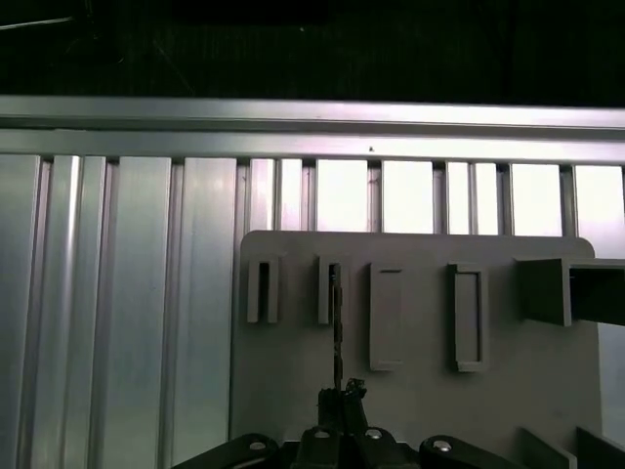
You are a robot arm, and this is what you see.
Q1. Give me the range from the camera to the spot at 472,237. (Unit: cm)
A1. About 22.3 centimeters

Q2. Tell me how far into the scene the fixture plate near 420,401 sits, measured from the camera. (Unit: cm)
A2. About 21.5 centimeters

Q3. Which is farther away in this picture, the spot at 86,85 or the spot at 400,353?
A3. The spot at 86,85

Q4. The spot at 438,277: more than 10 centimeters from the lens or not? Answer yes or no.
A4. Yes

Q5. how far between the spot at 351,435 and the spot at 220,422
(Unit: cm)
A5. About 12.6 centimeters

Q6. Out of the spot at 220,422 and the spot at 351,435, which one is the farther away?
A6. The spot at 220,422

Q7. how far away is the spot at 86,85 from the fixture plate near 420,401
(Unit: cm)
A7. About 113.4 centimeters

Q8. So how far away from us is the spot at 83,418 in this picture in cm?
A8. About 21.6 centimeters

